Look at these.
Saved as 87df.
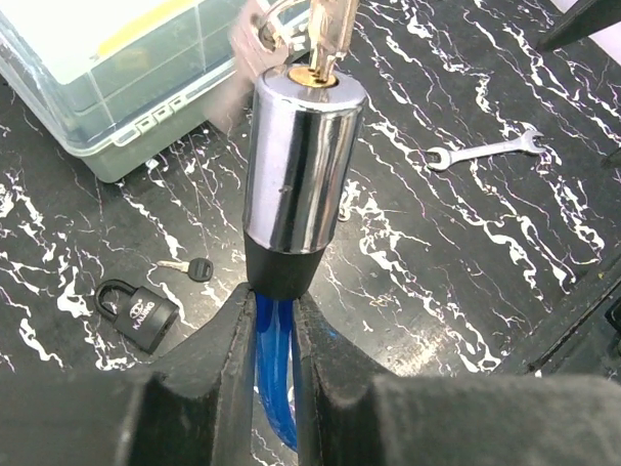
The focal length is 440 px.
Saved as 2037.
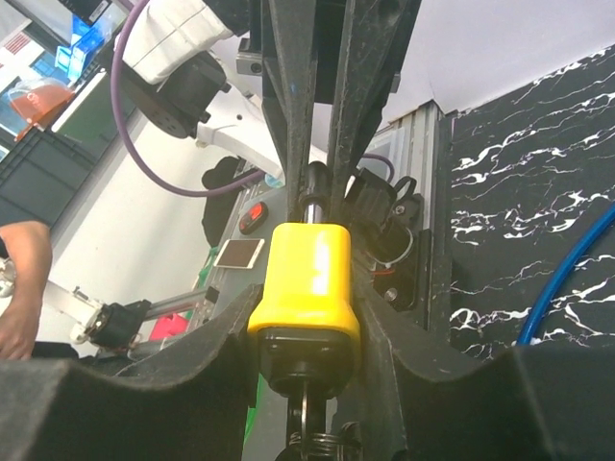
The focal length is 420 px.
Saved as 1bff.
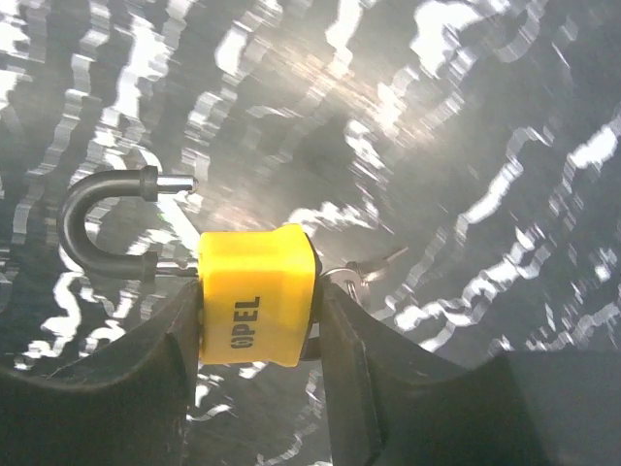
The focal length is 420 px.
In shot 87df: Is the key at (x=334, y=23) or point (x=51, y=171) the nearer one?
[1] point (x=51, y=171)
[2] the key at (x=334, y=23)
2
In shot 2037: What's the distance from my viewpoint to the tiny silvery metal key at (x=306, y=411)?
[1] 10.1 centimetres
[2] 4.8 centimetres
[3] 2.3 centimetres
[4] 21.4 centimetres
1
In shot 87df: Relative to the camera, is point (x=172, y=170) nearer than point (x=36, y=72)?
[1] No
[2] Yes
1
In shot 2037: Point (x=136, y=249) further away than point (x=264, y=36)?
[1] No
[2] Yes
2
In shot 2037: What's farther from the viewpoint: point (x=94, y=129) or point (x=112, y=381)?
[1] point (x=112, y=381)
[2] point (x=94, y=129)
2
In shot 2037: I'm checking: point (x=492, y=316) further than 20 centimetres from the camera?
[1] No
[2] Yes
2
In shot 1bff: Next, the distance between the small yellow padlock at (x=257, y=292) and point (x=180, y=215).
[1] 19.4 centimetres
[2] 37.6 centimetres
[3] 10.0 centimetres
1
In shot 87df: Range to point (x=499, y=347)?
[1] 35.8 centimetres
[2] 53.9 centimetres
2
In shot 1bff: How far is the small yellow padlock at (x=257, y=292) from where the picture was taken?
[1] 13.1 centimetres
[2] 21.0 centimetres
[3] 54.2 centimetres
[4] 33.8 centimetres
1
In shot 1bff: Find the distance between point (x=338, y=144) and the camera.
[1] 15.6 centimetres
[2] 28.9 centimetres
2
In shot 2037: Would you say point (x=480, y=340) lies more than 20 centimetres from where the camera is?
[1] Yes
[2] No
1
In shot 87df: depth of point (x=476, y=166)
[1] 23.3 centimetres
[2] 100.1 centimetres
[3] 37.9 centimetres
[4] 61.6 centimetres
4
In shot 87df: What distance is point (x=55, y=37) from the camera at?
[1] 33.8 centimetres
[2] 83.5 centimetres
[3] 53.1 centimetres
1
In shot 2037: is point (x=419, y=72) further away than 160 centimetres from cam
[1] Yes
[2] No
2
